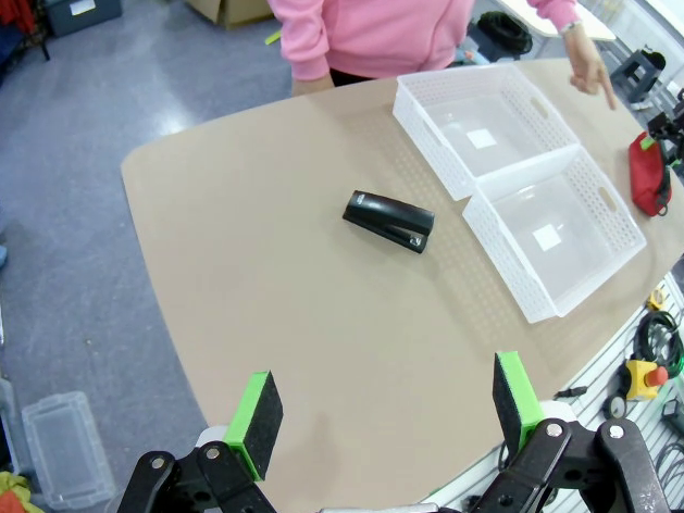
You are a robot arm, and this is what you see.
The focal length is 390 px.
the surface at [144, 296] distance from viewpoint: 1.35 m
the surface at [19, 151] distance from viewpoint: 1.50 m
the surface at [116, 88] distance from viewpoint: 1.75 m
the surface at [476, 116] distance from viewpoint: 0.68 m
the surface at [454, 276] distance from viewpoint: 0.53 m
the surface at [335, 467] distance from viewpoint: 0.40 m
